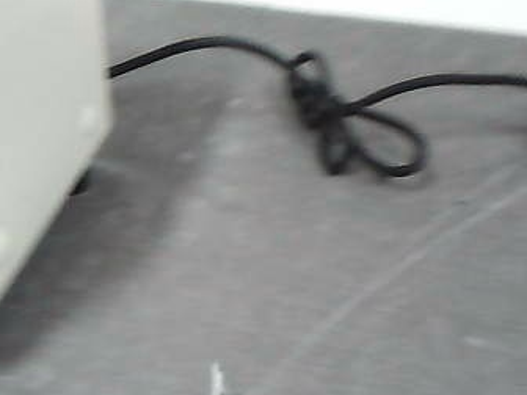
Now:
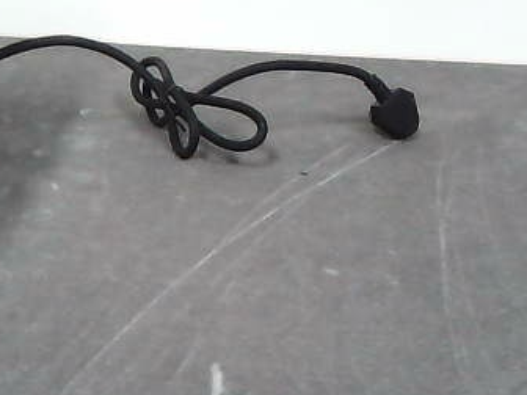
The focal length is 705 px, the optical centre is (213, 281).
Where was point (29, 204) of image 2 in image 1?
[172, 224]
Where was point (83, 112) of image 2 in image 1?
[233, 103]
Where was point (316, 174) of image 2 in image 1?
[475, 205]
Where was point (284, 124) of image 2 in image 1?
[446, 131]
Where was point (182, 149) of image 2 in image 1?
[332, 165]
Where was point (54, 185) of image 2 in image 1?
[197, 202]
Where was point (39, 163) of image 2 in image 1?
[185, 172]
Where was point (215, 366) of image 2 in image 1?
out of view
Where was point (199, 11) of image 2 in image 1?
out of view
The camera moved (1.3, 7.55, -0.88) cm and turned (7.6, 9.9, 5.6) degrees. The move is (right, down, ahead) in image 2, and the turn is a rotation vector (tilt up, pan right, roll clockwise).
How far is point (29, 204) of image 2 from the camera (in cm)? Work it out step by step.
Match in image 1: (172, 224)
Lens distortion: small
With the camera's turn undone = (172, 224) rotated by (-7.6, -9.9, -5.6) degrees = (47, 328)
Parallax in y = 328 - 204 = 124 px
Pixels from centre = 328 - 281 = 47 px
Depth = (focal length · move down - pixels from centre · move ahead) / parallax = (705 · 7.55 - 47 · (-0.88)) / 124 = (5322.75 - (-41.36)) / 124 = 5364.11 / 124 = 43.3 cm
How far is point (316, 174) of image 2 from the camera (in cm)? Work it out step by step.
Match in image 1: (475, 205)
Lens distortion: small
With the camera's turn undone = (475, 205) rotated by (-7.6, -9.9, -5.6) degrees = (339, 282)
Parallax in y = 282 - 174 = 108 px
Pixels from centre = 282 - 281 = 1 px
Depth = (focal length · move down - pixels from centre · move ahead) / parallax = (705 · 7.55 - 1 · (-0.88)) / 108 = (5322.75 - (-0.88)) / 108 = 5323.63 / 108 = 49.3 cm
